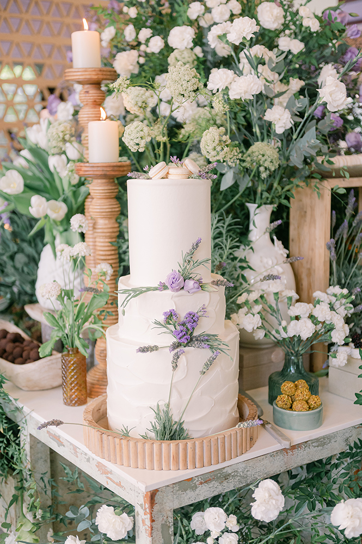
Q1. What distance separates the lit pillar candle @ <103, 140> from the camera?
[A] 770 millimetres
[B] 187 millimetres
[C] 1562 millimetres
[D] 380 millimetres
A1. C

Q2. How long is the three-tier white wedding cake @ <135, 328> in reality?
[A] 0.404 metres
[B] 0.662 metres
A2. A

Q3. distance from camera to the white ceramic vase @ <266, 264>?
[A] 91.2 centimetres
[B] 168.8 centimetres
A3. B

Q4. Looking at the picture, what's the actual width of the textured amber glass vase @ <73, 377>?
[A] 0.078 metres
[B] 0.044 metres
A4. B

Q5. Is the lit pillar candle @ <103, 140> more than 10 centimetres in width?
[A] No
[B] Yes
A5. A

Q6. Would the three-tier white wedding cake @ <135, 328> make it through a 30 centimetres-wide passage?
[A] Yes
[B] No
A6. A

